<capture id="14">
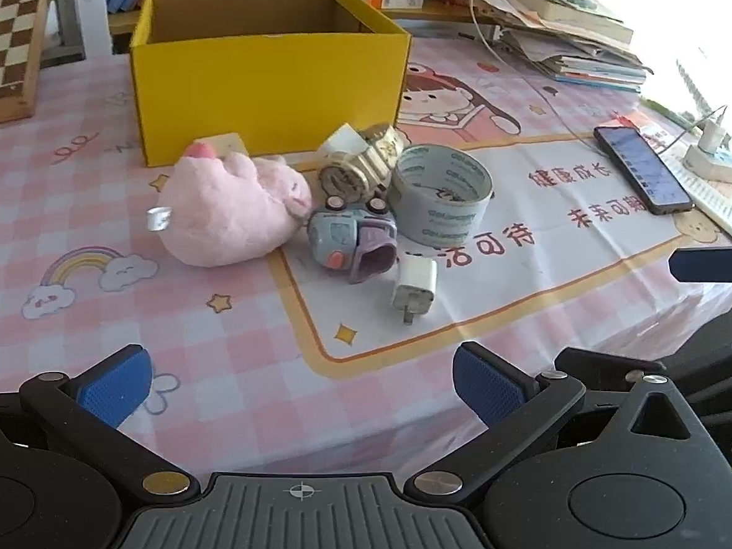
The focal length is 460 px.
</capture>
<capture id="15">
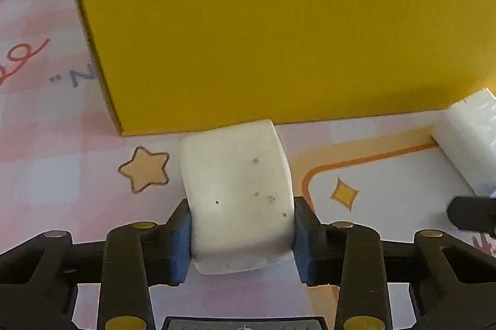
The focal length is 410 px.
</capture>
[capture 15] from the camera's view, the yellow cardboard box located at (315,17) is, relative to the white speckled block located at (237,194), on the right.
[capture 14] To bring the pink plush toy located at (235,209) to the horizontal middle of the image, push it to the right.
